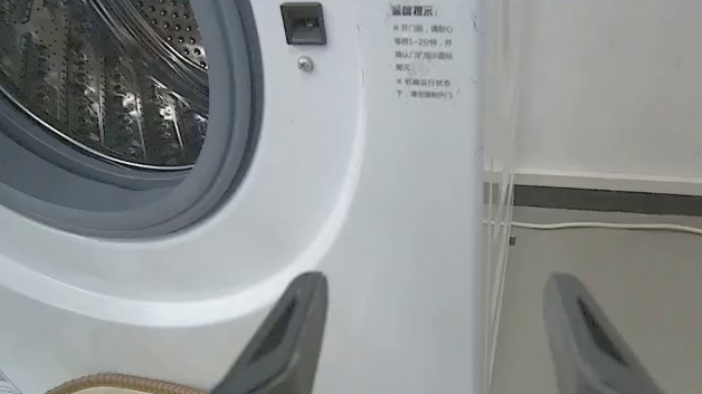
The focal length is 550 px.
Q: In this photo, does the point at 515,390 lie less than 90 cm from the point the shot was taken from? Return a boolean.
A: True
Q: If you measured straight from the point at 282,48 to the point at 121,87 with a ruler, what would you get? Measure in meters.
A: 0.329 m.
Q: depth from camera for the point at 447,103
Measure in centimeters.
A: 31.2 cm.
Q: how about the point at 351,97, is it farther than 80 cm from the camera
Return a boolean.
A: False
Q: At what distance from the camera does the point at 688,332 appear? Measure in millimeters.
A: 689 mm.
